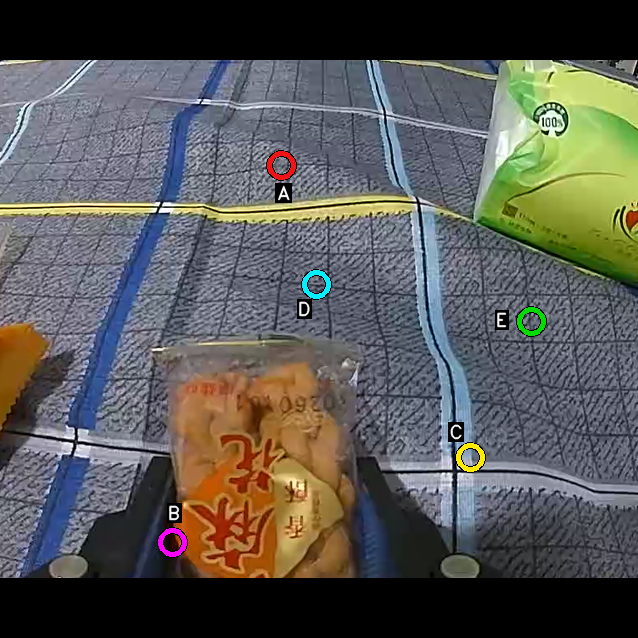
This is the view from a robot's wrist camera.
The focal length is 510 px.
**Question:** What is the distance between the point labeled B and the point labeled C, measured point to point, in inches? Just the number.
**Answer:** 3.3

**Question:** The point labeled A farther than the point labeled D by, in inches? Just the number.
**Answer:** 1.2

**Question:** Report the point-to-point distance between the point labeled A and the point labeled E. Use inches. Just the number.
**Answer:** 4.6

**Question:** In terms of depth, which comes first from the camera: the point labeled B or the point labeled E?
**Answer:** point labeled B

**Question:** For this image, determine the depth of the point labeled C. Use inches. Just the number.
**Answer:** 5.3

